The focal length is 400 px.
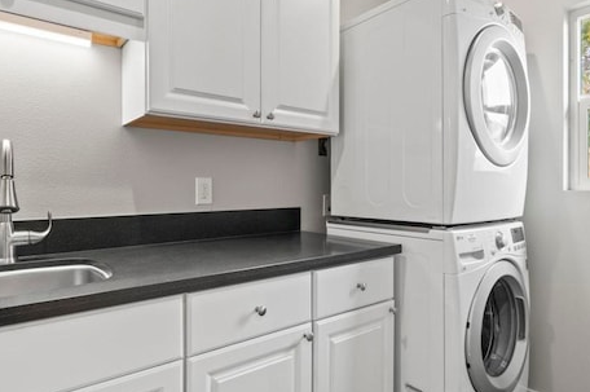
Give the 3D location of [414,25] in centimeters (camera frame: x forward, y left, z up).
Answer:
(170, -50, 72)

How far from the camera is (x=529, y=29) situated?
2.19m

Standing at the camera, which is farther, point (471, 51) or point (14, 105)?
point (471, 51)

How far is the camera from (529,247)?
219 cm

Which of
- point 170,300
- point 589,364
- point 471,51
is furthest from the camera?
point 589,364

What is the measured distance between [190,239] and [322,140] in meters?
1.01

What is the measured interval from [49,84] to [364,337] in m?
1.57

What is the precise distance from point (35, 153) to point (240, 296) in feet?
3.08

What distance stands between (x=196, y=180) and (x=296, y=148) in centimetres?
65

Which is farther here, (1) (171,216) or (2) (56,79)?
(1) (171,216)

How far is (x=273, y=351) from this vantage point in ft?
4.34

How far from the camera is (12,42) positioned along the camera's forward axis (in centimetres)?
138

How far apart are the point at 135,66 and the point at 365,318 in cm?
134

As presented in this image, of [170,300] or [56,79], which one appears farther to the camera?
[56,79]

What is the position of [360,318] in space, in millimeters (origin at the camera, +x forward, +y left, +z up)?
(1599, -258, -492)

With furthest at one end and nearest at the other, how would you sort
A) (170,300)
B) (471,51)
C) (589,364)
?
(589,364)
(471,51)
(170,300)

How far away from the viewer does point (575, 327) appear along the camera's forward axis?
2.03 meters

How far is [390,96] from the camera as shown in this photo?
181 cm

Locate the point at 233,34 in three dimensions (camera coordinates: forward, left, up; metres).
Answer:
(1.57, 0.25, 0.64)

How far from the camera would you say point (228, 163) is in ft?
6.46

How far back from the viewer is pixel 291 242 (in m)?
1.83

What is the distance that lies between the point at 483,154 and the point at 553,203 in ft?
2.28

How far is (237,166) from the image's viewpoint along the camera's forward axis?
6.57 feet
